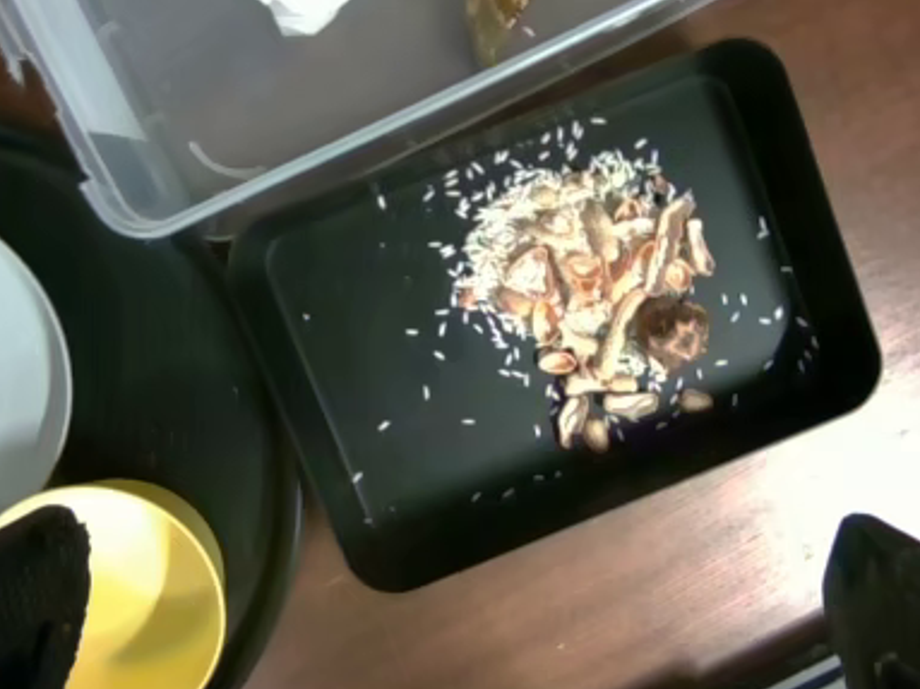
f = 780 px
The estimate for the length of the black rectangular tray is 27.4cm.
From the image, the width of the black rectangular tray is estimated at 19.3cm.
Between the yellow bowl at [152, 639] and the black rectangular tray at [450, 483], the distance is 16.7cm.
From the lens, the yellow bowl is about 38.7cm away.
